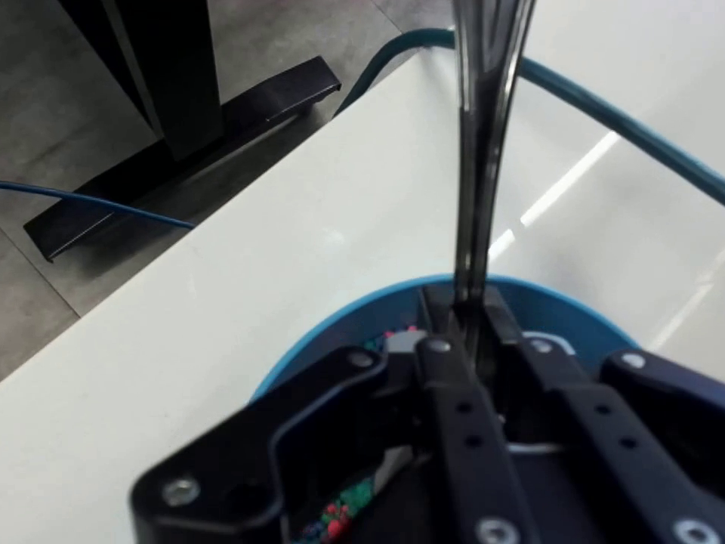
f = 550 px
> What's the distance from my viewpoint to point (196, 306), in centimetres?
23.7 cm.
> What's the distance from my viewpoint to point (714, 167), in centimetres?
30.0 cm.
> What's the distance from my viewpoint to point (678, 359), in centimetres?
27.2 cm.
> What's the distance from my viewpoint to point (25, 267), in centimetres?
101.8 cm.
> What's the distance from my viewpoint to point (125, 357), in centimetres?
22.8 cm.
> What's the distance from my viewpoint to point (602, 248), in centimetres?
27.7 cm.
